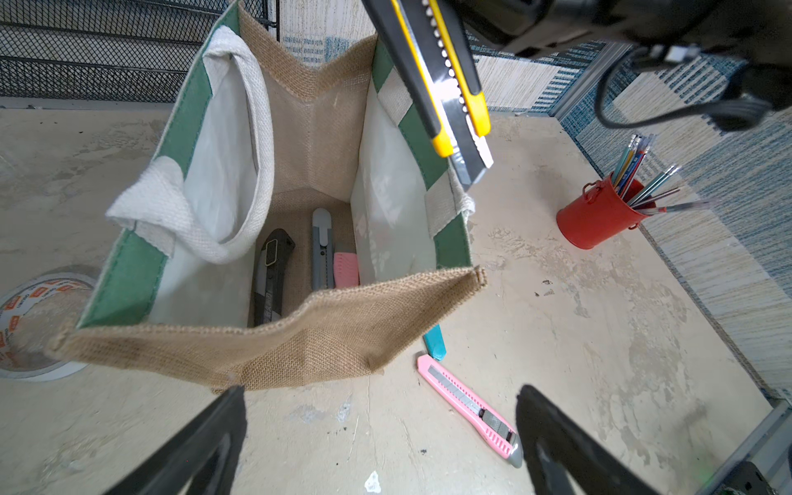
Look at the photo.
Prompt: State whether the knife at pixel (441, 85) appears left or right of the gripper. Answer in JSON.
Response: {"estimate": "right"}

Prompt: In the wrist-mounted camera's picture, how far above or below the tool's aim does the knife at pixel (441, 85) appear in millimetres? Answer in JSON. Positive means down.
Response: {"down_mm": -90}

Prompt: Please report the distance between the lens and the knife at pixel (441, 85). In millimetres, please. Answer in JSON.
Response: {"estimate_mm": 125}

